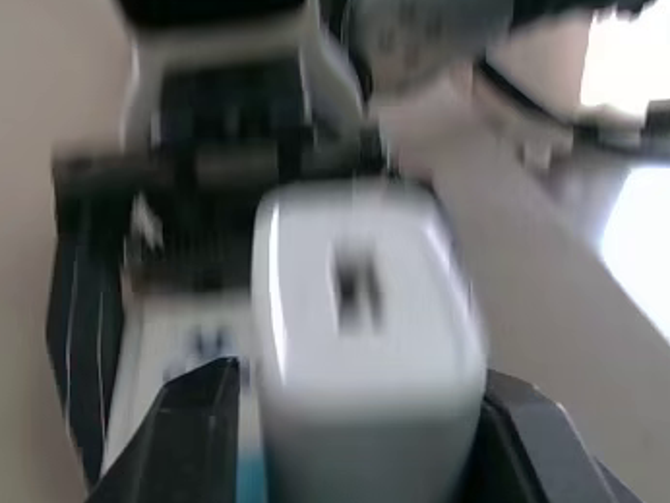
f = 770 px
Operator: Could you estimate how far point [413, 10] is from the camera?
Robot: About 10.2 in
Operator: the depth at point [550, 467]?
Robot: About 2.8 in
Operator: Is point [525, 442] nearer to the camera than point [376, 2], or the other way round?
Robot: Point [525, 442]
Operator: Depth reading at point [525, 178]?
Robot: About 11.4 in
